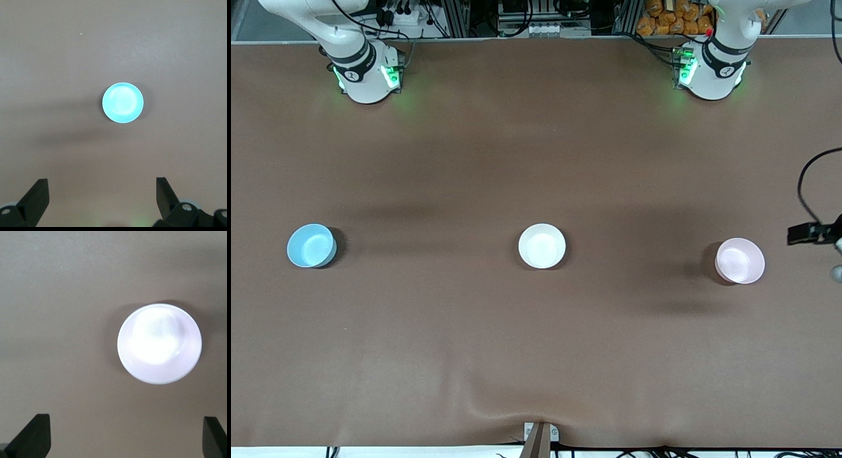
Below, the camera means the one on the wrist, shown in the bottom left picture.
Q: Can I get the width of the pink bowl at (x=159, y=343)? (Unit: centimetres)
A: 12.2
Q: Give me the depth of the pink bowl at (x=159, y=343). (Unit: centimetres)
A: 39.3
